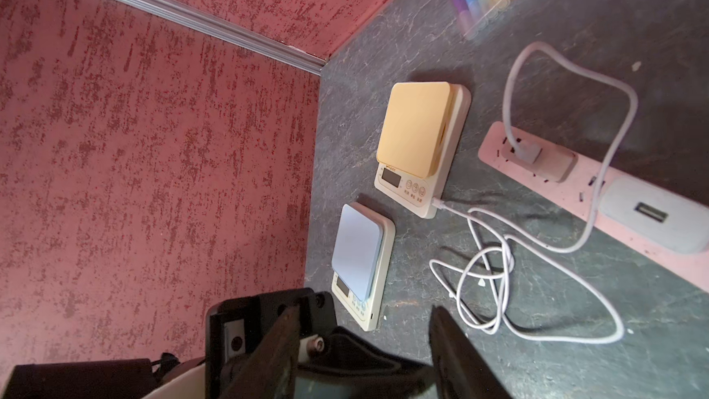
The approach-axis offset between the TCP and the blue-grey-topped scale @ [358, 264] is twenty-nine centimetres.
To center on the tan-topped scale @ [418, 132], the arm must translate right.
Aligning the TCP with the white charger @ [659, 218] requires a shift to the right.
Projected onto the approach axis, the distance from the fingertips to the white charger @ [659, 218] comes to six centimetres.
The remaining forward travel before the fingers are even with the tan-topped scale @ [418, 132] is thirty-one centimetres.
